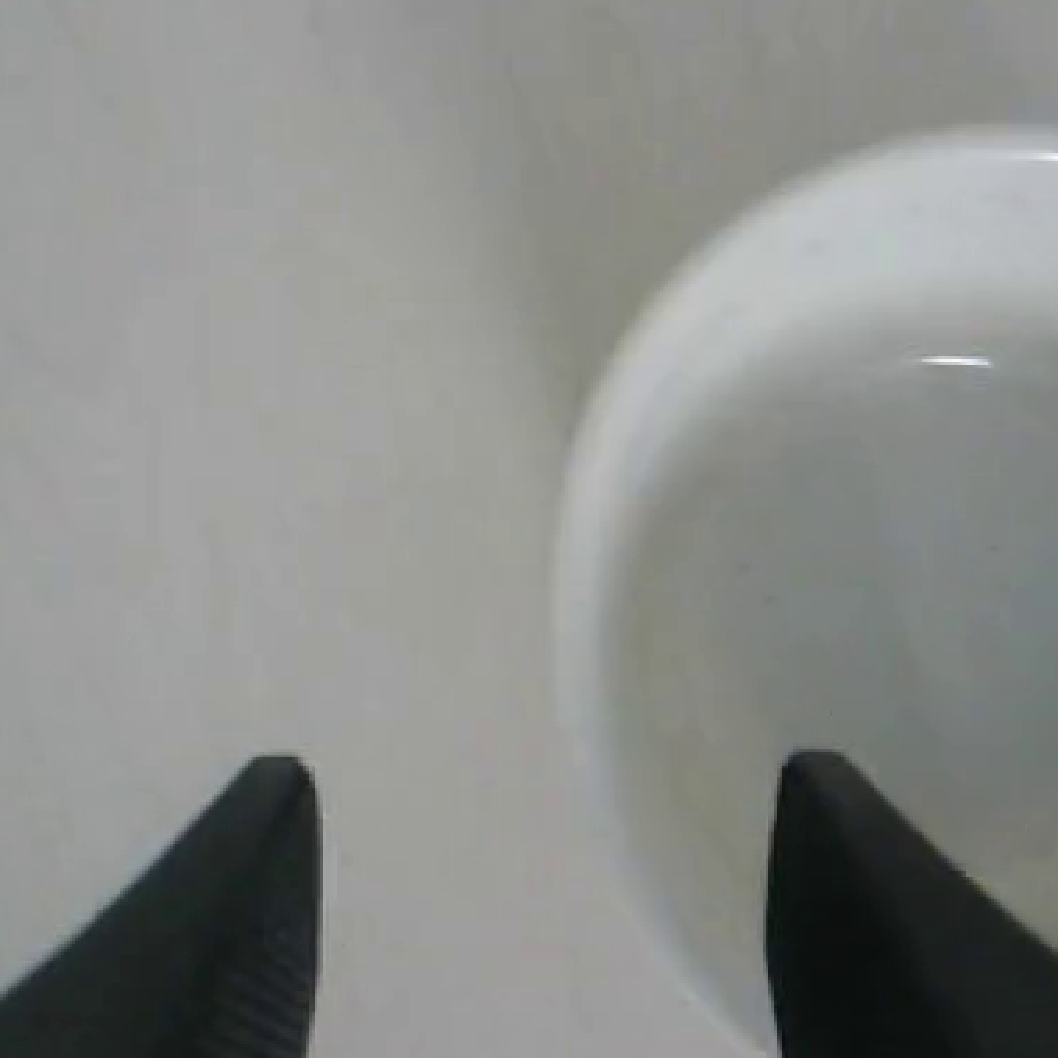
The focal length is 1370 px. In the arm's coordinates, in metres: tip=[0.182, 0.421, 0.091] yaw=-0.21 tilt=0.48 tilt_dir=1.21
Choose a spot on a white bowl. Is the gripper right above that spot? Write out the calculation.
White bowl: at (1012, 599)
Going straight down, the gripper lands at: (502, 773)
Offset right in the image: about 0.078 m
Offset up in the image: about 0.026 m
Image right, in the arm's axes = (cos(yaw), sin(yaw)) = (cos(-0.21), sin(-0.21)) = (0.978, -0.208)
Image up, in the arm's axes = (-sin(yaw), cos(yaw)) = (0.208, 0.978)
Move = offset right * image right + offset up * image up = 0.078 * (0.978, -0.208) + 0.026 * (0.208, 0.978) = (0.082, 0.009) m
Goal = tip + move = (0.182, 0.421) + (0.082, 0.009) = (0.264, 0.430) m
Distance to move = sqrt(0.082^2 + 0.009^2) = 0.082 m
Lined up (within 0.02 m)? 0.082 >= 0.02, so no
